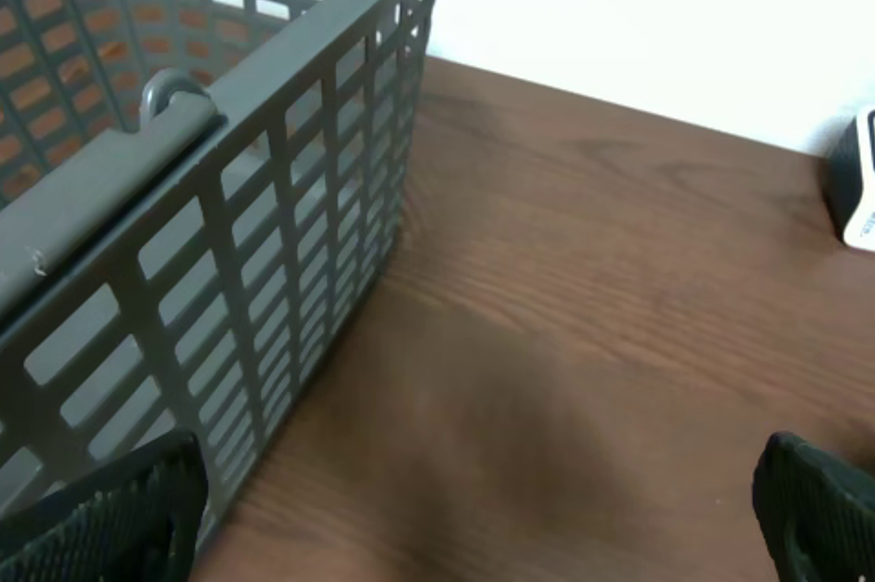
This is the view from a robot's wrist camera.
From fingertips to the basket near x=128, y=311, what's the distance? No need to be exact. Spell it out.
Eleven centimetres
